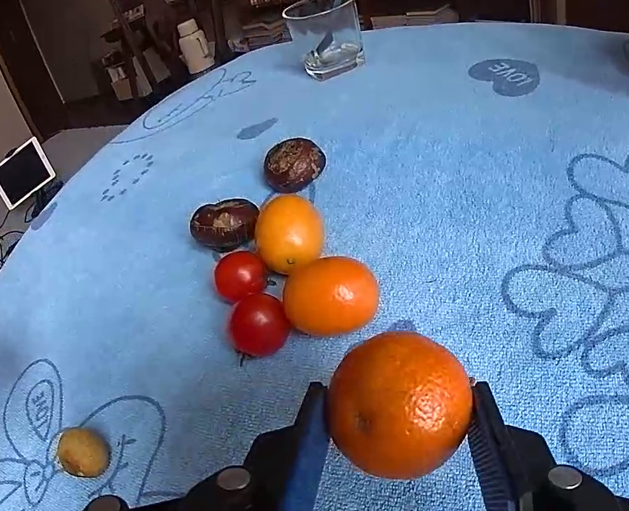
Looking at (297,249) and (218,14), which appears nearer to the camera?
(297,249)

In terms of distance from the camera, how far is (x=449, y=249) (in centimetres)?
21.1

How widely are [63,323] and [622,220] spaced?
0.346 m

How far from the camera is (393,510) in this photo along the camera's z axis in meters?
0.134

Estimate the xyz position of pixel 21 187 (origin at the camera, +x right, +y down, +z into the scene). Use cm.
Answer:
(-104.9, -25.1, 130.3)

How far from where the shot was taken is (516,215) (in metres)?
0.212

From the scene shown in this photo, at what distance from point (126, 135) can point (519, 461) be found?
489 mm

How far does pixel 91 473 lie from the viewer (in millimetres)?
171

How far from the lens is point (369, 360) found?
0.340 feet

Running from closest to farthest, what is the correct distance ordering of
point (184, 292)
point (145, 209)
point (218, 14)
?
point (184, 292)
point (145, 209)
point (218, 14)

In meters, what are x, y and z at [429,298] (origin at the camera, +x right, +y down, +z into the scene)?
(0.052, 0.019, 0.195)

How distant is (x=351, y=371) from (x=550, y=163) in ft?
0.652

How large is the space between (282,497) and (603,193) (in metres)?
0.222

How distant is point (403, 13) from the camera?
1.784 metres

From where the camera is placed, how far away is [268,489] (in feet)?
0.240

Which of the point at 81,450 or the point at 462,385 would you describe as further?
the point at 81,450

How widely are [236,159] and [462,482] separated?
0.906 feet

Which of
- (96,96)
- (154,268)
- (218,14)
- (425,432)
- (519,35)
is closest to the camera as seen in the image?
(425,432)

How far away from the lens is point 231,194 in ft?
0.999

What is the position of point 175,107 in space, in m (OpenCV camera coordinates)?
(-0.163, -0.167, 0.470)

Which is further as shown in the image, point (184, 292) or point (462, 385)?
point (184, 292)

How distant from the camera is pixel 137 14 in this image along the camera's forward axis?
192.5 cm

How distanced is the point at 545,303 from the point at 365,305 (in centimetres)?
7.9
